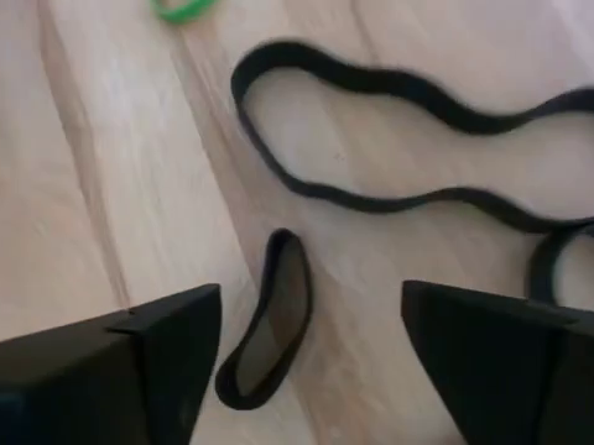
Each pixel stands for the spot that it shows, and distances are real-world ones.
Report the point-to-point distance between the point at <63, 89> and the point at <463, 322>. Say it as you would aloud.
=> Six inches.
Report the point-to-point distance between the point at <585, 187> and the point at <376, 386>. Say it as you would aloud.
=> Four inches.
Report the point-to-point distance between the point at <236, 376> and the point at <470, 126>. Say it as you would aloud.
=> Five inches.
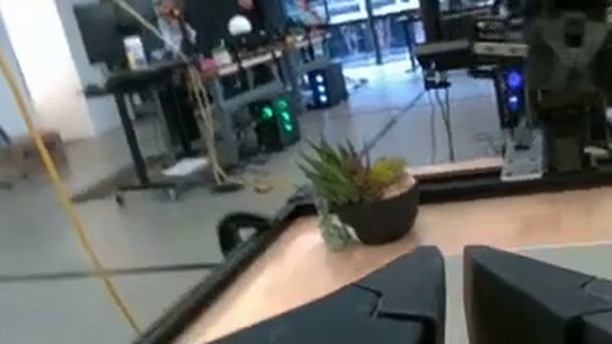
Report the point-to-point distance between the point at <66, 235> and the point at <173, 181>. Say it as you would aloud.
=> Thirty-one inches.
Report the point-to-point distance between the point at <343, 13> and the point at <279, 173>. Say it as you would aloud.
=> Fifty-nine inches.
Report the point-to-point distance between the point at <127, 212> and the point at <86, 272>. Say it as you would aloud.
=> Forty-one inches.
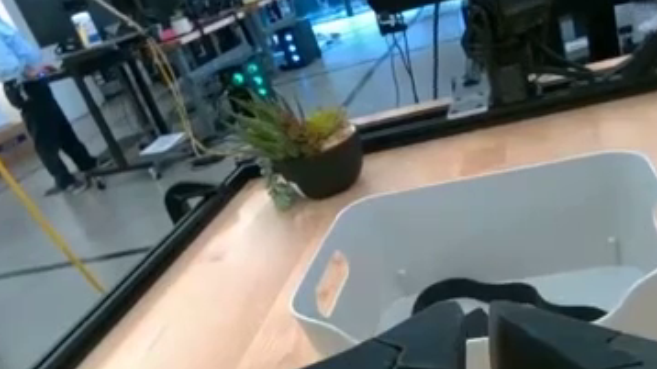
Report the point-to-point distance between the point at <123, 199> and the point at <278, 349>. Say it as you would aloud.
=> One hundred sixty-one inches.
Report the point-to-point distance between the point at <19, 342> and the point at <487, 122>. Say it as you would aloud.
=> One hundred five inches.
Report the point-to-point distance between the point at <32, 265> and the point at <83, 283>. Say it as you would aloud.
=> Twenty-six inches.
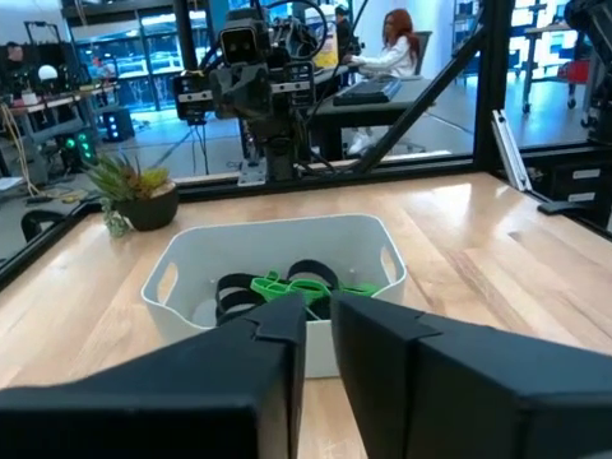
Report the point-to-point distance between the point at <395, 98> and the point at <186, 279>. Say it as you would aloud.
=> Thirty-nine inches.
Report the point-to-point distance between the point at <573, 290> and the point at <300, 240>. Say it as you would aloud.
=> Ten inches.
Report the point-to-point distance between the point at <142, 29> and the point at <12, 153>. Say it as you would aloud.
=> Seventy-one inches.
